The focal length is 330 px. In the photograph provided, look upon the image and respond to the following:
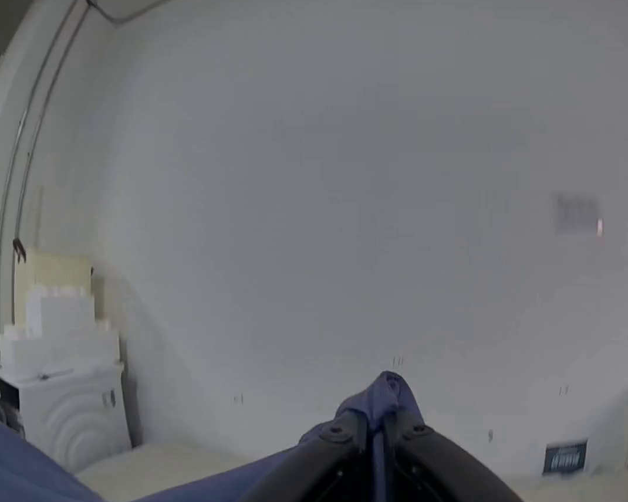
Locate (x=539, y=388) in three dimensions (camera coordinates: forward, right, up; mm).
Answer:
(922, 779, -491)

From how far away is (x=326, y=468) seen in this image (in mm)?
70

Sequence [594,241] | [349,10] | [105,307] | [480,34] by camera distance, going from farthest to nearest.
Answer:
[105,307]
[349,10]
[480,34]
[594,241]

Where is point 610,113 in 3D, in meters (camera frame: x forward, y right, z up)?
(0.929, 1.193, 0.610)

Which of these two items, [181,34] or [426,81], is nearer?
[426,81]

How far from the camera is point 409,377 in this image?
1.08 metres

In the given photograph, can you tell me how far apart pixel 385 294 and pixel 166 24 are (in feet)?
7.23

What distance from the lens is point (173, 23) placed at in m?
1.78

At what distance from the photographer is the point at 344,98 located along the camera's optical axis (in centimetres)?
130.0

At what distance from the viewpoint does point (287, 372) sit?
123.4 cm

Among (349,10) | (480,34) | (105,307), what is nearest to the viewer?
(480,34)

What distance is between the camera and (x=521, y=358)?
37.92 inches

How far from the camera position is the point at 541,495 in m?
0.70

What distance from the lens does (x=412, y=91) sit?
3.973 feet

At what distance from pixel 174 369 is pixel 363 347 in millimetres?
889

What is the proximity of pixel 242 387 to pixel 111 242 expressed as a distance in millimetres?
1082

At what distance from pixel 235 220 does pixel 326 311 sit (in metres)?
0.54

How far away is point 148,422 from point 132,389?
185 millimetres

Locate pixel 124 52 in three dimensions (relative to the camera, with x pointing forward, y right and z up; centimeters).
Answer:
(192.8, -143.4, 140.6)

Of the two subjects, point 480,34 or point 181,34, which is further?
point 181,34

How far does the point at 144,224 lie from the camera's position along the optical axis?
5.180 ft

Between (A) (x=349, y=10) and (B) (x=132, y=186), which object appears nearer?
(A) (x=349, y=10)

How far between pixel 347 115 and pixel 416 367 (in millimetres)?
1012
